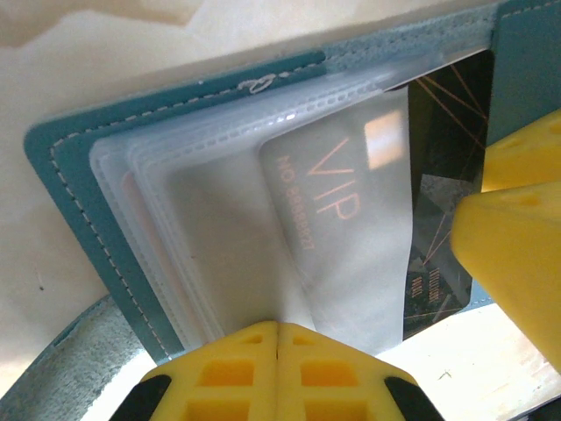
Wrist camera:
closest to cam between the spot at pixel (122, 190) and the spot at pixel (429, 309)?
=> the spot at pixel (122, 190)
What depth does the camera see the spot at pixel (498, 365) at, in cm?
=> ~19.2 cm
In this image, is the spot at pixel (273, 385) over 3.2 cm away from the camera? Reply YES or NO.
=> YES
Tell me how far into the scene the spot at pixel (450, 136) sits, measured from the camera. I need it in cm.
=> ~8.1 cm
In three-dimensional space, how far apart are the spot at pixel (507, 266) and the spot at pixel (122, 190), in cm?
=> ~7.8 cm
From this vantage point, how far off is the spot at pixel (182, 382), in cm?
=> ~6.2 cm
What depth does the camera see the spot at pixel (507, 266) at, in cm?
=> ~6.9 cm
